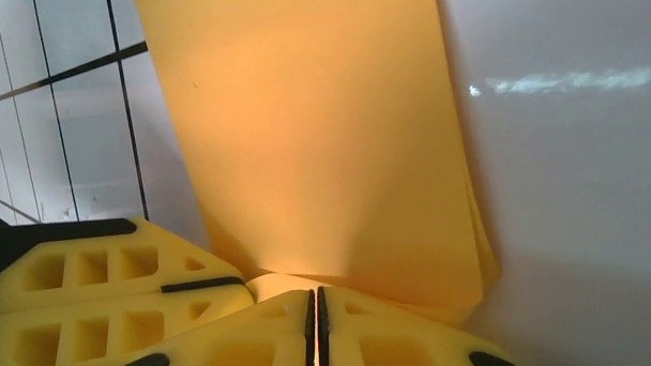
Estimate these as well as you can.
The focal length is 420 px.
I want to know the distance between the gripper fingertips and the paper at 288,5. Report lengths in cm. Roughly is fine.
7 cm from the fingertips.
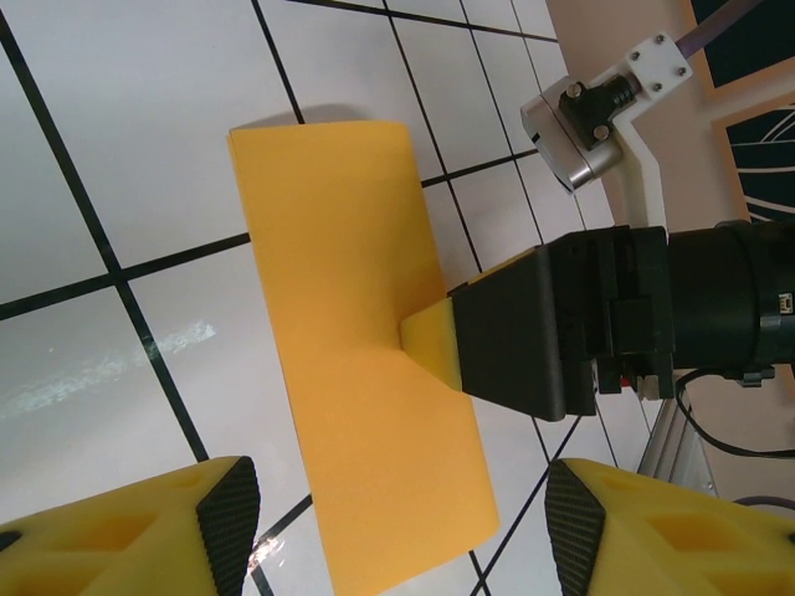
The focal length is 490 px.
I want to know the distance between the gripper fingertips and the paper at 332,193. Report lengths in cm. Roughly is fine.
14 cm from the fingertips.
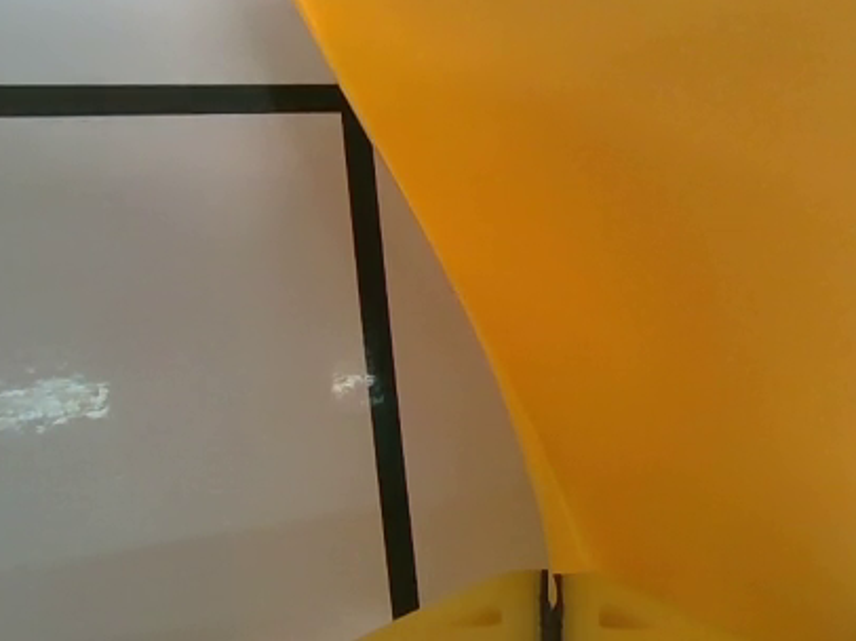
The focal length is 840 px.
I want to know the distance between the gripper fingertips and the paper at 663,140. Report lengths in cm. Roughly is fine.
6 cm from the fingertips.
